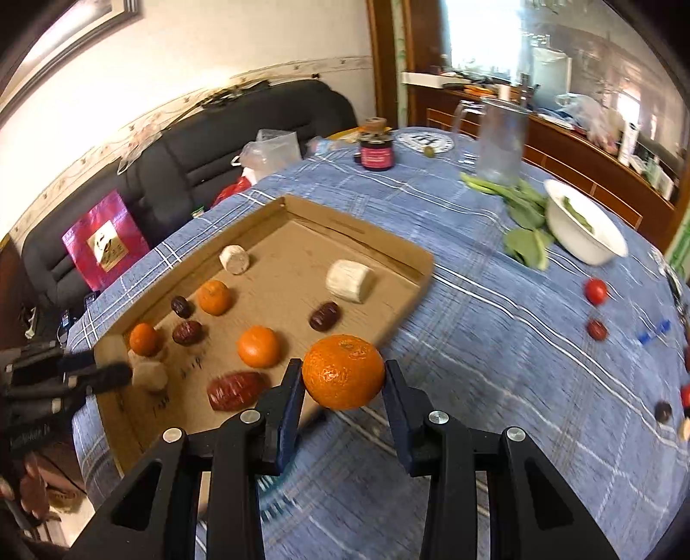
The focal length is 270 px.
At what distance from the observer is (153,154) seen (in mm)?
753

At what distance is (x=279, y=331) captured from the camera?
0.220 meters

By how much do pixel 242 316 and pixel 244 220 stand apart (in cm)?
11.8

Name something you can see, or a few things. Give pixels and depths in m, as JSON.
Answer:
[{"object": "round orange mandarin", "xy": [342, 371], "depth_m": 0.102}, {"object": "blue checked table", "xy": [495, 345], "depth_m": 0.192}]

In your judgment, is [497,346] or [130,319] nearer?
[497,346]

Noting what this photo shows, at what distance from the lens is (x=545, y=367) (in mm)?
170

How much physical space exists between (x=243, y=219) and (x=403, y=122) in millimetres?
1404

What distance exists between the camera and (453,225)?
287 mm

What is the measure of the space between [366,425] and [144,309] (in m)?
0.246

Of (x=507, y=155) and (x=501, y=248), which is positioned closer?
(x=501, y=248)

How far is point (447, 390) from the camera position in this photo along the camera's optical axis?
6.91 inches

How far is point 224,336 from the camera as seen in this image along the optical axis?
0.221 meters

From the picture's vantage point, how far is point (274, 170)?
724mm

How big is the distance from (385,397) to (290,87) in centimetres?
133.5

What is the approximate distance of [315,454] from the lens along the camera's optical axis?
157 millimetres

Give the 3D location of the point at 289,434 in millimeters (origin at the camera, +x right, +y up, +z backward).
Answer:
(-17, -46, -78)

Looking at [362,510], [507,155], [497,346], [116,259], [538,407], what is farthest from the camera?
[116,259]

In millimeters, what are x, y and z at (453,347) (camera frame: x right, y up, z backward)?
(91, -41, -197)
